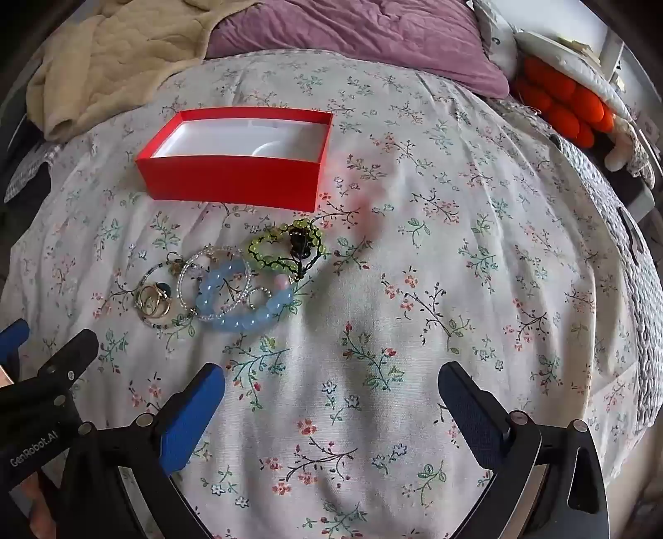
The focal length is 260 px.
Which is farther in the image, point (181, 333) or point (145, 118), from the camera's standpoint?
point (145, 118)

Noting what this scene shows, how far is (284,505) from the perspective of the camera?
0.381 ft

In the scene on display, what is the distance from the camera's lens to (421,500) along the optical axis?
12.1cm

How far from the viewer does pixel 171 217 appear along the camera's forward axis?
20.3 cm

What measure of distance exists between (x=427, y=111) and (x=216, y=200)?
342 millimetres

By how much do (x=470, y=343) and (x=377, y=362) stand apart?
0.260 ft

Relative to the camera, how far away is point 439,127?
11.99 inches

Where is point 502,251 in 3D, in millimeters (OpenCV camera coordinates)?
(179, -42, 224)

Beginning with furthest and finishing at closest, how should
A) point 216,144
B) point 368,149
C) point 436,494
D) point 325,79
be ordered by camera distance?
point 325,79
point 368,149
point 216,144
point 436,494

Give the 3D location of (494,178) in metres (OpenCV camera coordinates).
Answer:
(0.224, -0.156, 0.276)

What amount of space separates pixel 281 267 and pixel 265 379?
0.08m

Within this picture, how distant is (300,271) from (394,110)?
31.2 cm

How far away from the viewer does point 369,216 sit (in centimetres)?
22.1

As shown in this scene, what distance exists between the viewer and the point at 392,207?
0.23 metres

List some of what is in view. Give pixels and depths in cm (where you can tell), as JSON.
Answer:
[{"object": "light-blue bead bracelet", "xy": [248, 307]}, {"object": "purple pillow", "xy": [352, 37]}, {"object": "beige blanket", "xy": [116, 54]}, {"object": "orange knobbly cushion", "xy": [568, 108]}, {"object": "floral bedspread", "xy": [456, 290], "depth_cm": 19.9}, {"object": "open red box", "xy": [232, 178], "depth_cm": 18.8}]

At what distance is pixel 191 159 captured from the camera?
16.9 cm

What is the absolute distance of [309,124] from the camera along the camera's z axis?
22.0cm

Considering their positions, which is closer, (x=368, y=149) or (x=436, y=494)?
(x=436, y=494)
